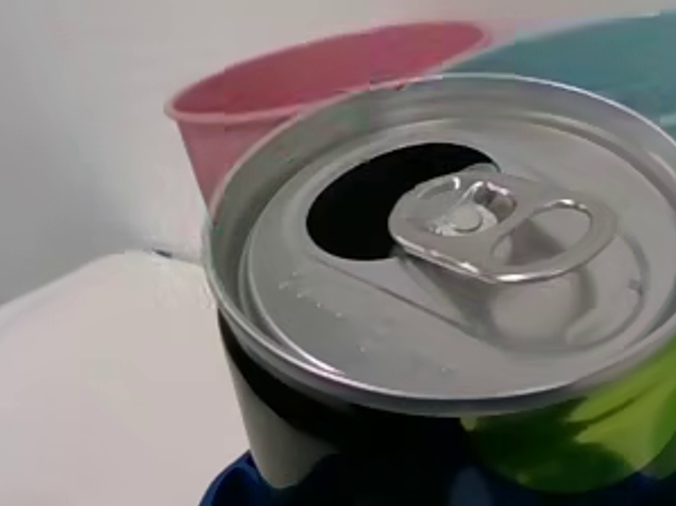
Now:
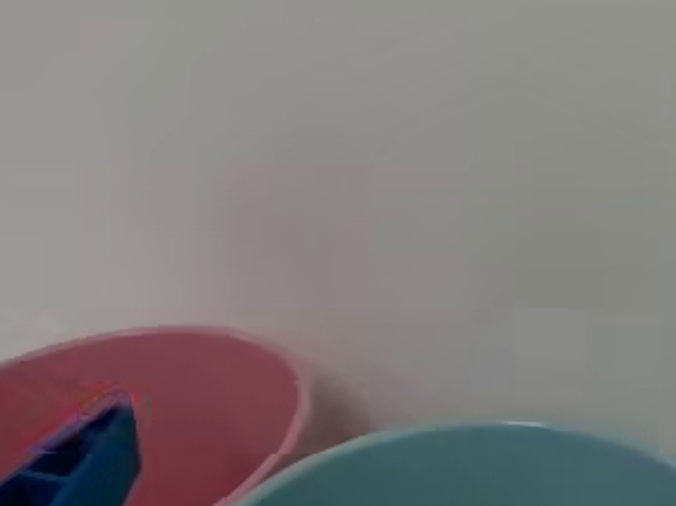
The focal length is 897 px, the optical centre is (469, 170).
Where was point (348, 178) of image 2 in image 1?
out of view
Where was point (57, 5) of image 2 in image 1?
out of view
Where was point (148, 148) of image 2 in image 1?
out of view
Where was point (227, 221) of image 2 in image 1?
out of view
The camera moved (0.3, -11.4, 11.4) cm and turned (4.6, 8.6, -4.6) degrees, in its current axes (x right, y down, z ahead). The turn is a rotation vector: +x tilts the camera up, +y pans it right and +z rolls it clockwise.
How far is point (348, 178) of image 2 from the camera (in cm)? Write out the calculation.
In image 1: out of view, so can't triangulate
Depth ≈ 34.1 cm
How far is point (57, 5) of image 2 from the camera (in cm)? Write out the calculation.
In image 1: out of view, so can't triangulate
Depth ≈ 41.0 cm
